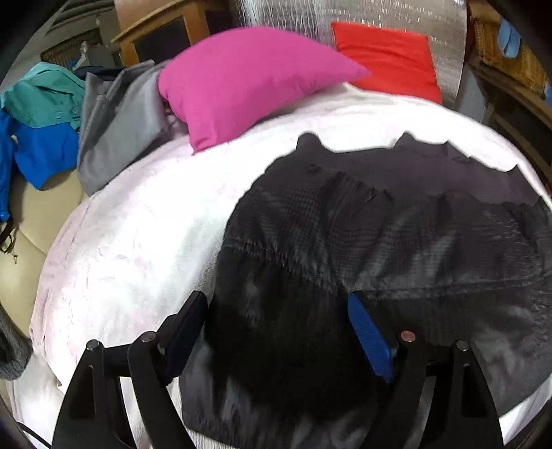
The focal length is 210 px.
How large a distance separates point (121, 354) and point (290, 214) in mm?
131

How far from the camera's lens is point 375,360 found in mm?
65

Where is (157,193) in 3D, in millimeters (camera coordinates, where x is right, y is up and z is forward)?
(-181, 66, 281)

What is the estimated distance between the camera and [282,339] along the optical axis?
98 mm

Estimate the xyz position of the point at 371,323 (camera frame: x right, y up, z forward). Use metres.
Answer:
(0.040, -0.036, 0.076)

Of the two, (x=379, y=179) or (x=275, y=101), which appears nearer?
(x=379, y=179)

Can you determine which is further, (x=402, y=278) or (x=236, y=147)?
(x=236, y=147)

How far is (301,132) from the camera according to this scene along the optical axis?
0.315 m

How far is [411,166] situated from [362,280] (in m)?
0.158

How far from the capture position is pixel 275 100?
0.312 metres

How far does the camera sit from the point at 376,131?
0.990 ft

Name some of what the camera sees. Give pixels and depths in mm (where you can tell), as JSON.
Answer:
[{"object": "white bed cover", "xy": [138, 249], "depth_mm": 221}, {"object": "pink pillow", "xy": [248, 79], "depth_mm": 288}, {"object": "red pillow", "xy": [386, 59]}, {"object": "large black garment", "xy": [380, 225], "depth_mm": 139}]

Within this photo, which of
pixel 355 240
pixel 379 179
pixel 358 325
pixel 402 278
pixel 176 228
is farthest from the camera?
pixel 176 228

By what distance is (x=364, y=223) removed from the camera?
0.143m

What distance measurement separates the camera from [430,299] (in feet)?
0.310

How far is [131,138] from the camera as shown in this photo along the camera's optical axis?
0.349 metres

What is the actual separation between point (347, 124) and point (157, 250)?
0.350 metres

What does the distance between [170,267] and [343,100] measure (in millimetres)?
455
